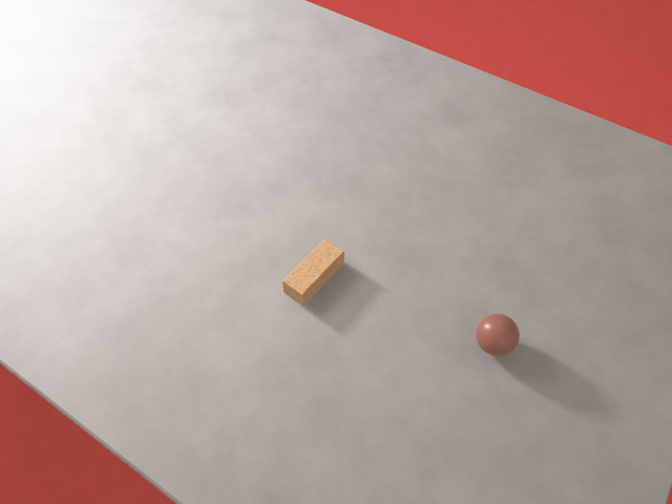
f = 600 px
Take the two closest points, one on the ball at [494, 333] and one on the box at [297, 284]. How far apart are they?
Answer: 6.4 in
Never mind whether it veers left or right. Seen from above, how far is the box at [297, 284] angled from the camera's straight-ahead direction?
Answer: 38°
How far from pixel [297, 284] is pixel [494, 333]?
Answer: 8.1 in
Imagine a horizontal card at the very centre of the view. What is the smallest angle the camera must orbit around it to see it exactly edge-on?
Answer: 55°
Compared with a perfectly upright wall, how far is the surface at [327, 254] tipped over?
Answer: 90°
